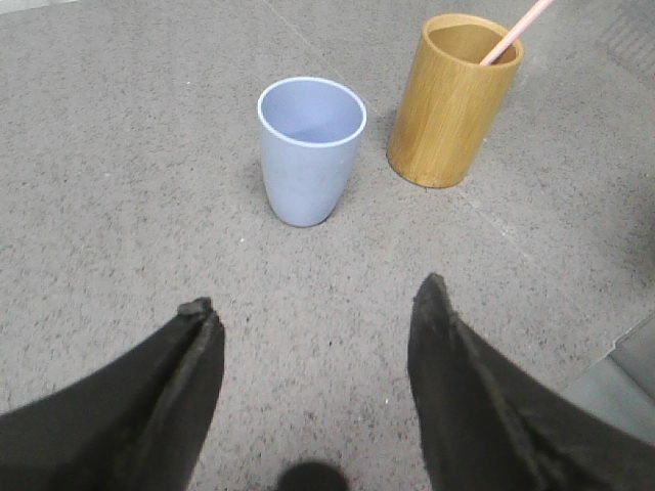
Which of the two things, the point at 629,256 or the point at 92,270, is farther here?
the point at 629,256

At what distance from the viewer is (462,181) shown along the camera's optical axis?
1.589ft

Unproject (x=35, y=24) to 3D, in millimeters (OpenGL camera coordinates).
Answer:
(-329, 223, -568)

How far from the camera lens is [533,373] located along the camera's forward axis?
1.194 ft

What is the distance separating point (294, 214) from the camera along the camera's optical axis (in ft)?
1.33

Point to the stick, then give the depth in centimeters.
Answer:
[514,31], 40.3 centimeters

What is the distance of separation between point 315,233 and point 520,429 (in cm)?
35.2

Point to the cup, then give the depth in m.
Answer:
(309, 148), 0.336 m

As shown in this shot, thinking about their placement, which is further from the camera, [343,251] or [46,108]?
[46,108]

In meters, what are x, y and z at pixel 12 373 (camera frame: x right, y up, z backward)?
(-0.201, -0.096, -0.322)

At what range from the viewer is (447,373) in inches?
3.87

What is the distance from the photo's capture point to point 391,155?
0.48 m

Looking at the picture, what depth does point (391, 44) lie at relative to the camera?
24.81 inches

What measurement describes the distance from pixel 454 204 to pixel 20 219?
0.36 metres

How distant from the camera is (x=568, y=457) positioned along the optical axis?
0.06m

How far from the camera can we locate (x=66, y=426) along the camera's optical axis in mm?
66

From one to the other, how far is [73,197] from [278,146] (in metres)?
0.20

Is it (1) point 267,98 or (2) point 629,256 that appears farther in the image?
(2) point 629,256

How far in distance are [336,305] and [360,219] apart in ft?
0.30
